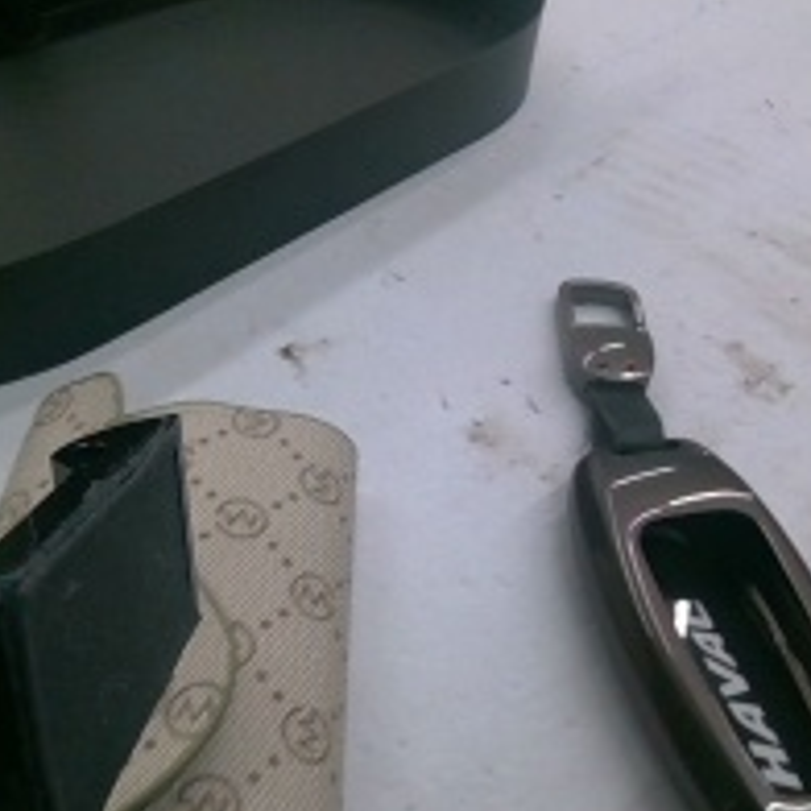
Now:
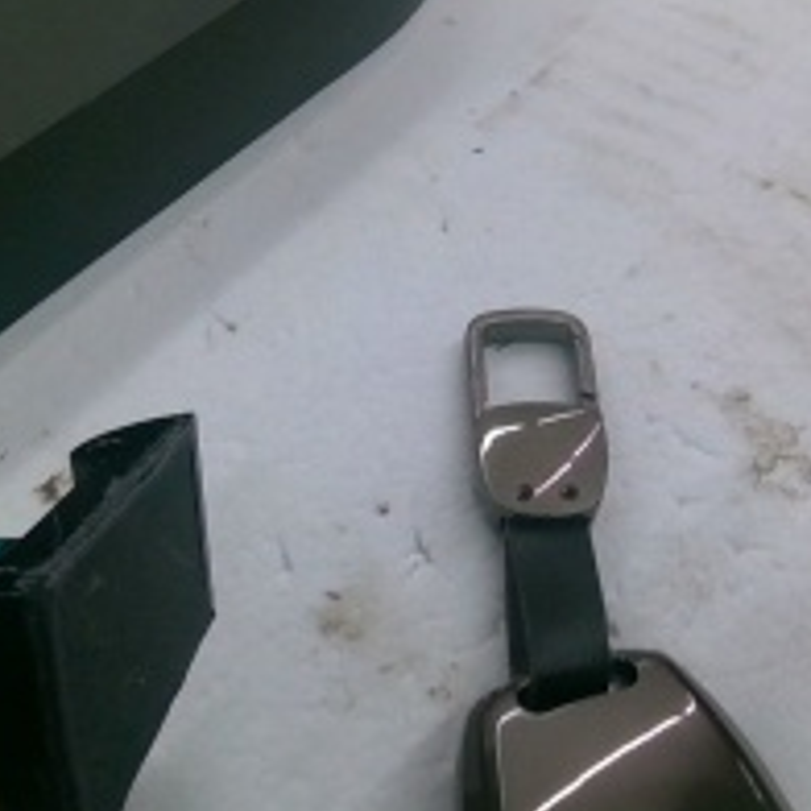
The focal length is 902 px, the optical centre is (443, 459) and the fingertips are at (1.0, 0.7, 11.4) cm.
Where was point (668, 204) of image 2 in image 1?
[686, 239]
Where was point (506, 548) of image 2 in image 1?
[590, 405]
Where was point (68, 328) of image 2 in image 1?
[290, 269]
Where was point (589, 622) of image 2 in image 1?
[652, 427]
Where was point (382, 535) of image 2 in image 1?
[506, 395]
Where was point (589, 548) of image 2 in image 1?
[648, 402]
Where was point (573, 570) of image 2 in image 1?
[637, 407]
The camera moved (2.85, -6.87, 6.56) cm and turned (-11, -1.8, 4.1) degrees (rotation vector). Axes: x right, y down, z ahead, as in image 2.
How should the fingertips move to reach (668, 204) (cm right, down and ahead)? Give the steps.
Match in image 1: (686, 239)
Lens distortion: small
Without the rotation = (686, 239) rotated by (11, 1.8, -4.1) degrees = (711, 21)
Parallax in y = 21 - 204 = -183 px
Pixels from centre = 21 - 459 = -438 px
Depth = (focal length * move down - pixels from centre * move ahead) / parallax = (902 * (-6.87) - (-438) * 6.56) / (-183) = (-6196.74 - (-2873.28)) / (-183) = -3323.46 / (-183) = 18.2 cm
Right of the camera = (x - centre x) * depth / focal length = (668 - 443) * 18.2 / 902 = 4.5 cm
Down from the camera = (y - centre y) * depth / focal length = (204 - 459) * 18.2 / 902 = -5.1 cm
From the fingertips = (right, down, depth) - fingertips = (4.5, -5.1, 18.2) - (1.0, 0.7, 11.4) = (3.5, -5.8, 6.8) cm
Between the fingers? no
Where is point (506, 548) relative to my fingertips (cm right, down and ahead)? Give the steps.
Match in image 1: (590, 405)
Lens distortion: small
Without the rotation = (590, 405) rotated by (11, 1.8, -4.1) degrees = (614, 214)
Parallax in y = 214 - 548 = -334 px
Pixels from centre = 214 - 459 = -245 px
Depth = (focal length * move down - pixels from centre * move ahead) / parallax = (902 * (-6.87) - (-245) * 6.56) / (-334) = (-6196.74 - (-1607.2)) / (-334) = -4589.54 / (-334) = 13.7 cm
Right of the camera = (x - centre x) * depth / focal length = (506 - 443) * 13.7 / 902 = 1.0 cm
Down from the camera = (y - centre y) * depth / focal length = (548 - 459) * 13.7 / 902 = 1.4 cm
From the fingertips = (right, down, depth) - fingertips = (1.0, 1.4, 13.7) - (1.0, 0.7, 11.4) = (0.0, 0.7, 2.3) cm
Between the fingers? no
